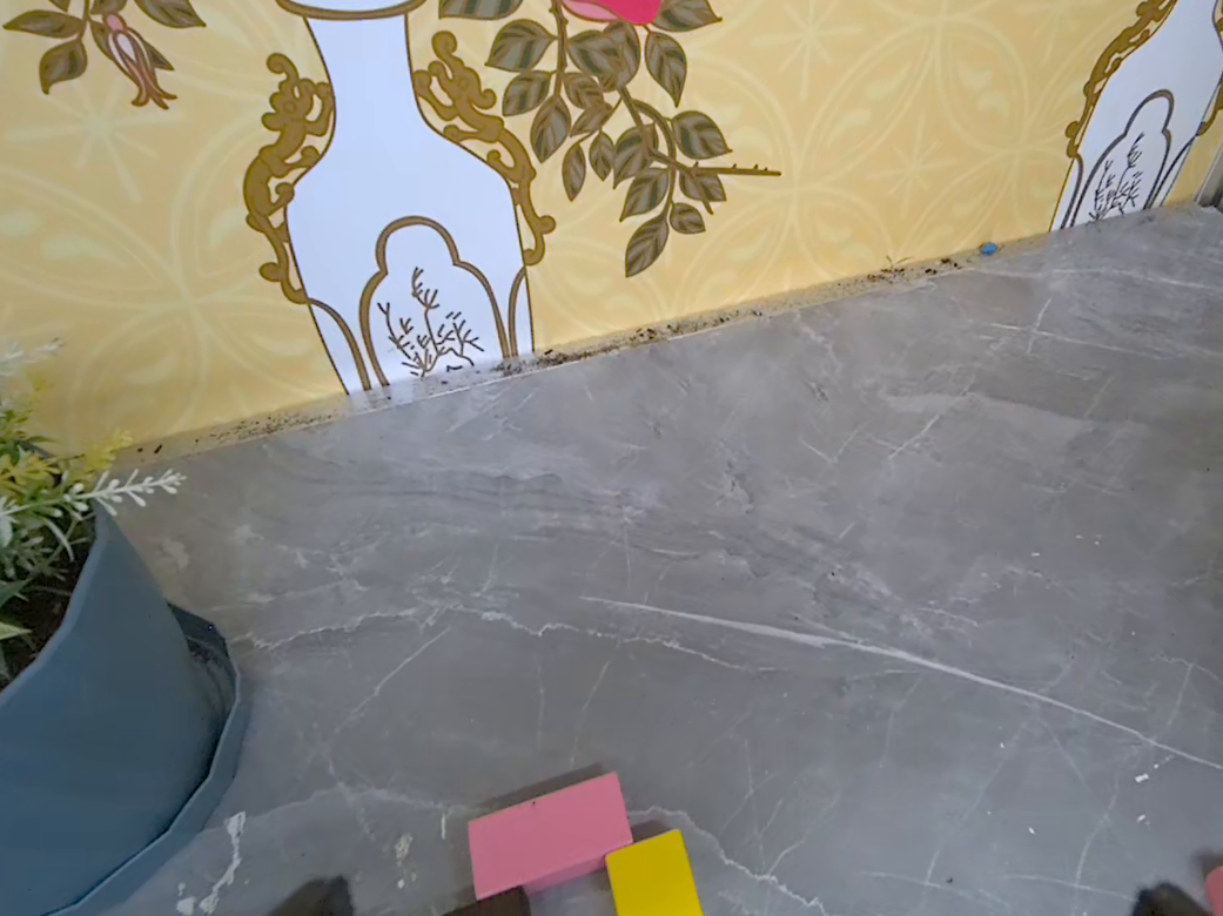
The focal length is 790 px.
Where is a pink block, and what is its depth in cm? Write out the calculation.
Position in the image: (545, 833)
Opposite edges: (471, 861), (628, 815)
Span in pixels = sqrt((628 - 471)^2 + (861 - 815)^2) = 164 px
True span ≈ 6.0 cm
Depth = focal length * true span / span in pixels = 790 * 6.0 / 164 = 28.9 cm
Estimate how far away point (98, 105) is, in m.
0.359
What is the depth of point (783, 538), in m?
0.417
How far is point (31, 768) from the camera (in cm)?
23.0
